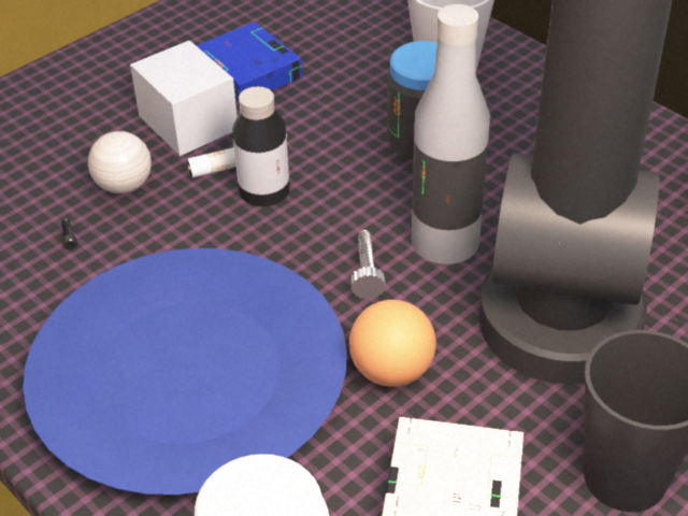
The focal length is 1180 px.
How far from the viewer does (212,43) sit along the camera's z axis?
122.4 cm

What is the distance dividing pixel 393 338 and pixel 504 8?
34.02 inches

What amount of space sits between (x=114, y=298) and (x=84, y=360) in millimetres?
66

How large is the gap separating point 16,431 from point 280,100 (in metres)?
0.453

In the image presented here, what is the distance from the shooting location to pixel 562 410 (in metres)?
0.904

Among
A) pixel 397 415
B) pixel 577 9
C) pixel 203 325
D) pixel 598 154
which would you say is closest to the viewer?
pixel 577 9

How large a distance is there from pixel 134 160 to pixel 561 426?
445 mm

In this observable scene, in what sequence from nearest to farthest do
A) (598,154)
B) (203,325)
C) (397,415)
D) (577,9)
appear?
(577,9) < (598,154) < (397,415) < (203,325)

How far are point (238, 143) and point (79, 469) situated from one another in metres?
0.328

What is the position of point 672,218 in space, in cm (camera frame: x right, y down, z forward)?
(29.4, -3.5, 105.6)

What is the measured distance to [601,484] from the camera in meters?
0.827

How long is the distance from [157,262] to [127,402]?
14.3 centimetres

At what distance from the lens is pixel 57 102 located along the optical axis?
1.197 meters

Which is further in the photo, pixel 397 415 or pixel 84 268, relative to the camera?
pixel 84 268

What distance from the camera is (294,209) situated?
3.525 ft

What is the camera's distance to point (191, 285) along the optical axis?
994mm

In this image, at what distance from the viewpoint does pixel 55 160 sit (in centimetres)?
113.0

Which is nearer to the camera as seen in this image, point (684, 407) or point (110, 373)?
point (684, 407)

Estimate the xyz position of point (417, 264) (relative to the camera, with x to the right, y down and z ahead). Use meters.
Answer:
(0.064, 0.006, 1.020)

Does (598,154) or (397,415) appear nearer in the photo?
(598,154)

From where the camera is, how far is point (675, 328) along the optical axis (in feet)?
3.155

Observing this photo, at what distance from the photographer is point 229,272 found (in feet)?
3.280

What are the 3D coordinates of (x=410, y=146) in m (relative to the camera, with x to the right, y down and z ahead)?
(0.062, -0.104, 1.103)
